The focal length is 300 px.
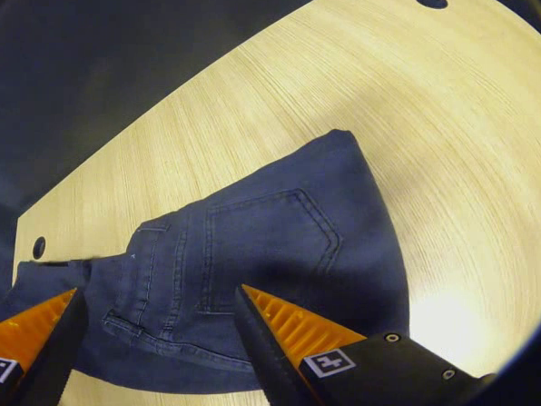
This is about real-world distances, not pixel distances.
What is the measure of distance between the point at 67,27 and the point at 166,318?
1.253 ft

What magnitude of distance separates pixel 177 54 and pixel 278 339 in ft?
1.329

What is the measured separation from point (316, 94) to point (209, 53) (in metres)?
0.185

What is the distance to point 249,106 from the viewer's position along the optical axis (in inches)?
14.09

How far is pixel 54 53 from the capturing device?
235 millimetres

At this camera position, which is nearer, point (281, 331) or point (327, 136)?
point (281, 331)

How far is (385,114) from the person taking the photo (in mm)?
282

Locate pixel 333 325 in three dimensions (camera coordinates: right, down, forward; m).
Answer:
(0.032, 0.059, 0.115)

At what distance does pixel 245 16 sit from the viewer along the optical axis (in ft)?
1.125

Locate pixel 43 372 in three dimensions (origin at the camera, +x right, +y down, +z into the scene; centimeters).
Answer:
(-6.4, 6.9, 5.9)

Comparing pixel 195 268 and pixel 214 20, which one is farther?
pixel 214 20

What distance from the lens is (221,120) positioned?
1.206 ft

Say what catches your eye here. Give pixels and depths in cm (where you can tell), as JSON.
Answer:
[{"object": "table", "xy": [460, 138]}, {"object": "back pocket", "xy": [269, 240], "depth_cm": 22.9}]

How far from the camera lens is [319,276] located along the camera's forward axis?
20.4 cm

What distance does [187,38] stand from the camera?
331mm

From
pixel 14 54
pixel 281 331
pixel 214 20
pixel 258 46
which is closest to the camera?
pixel 281 331

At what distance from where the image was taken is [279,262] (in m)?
0.219

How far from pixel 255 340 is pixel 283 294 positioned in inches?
3.72
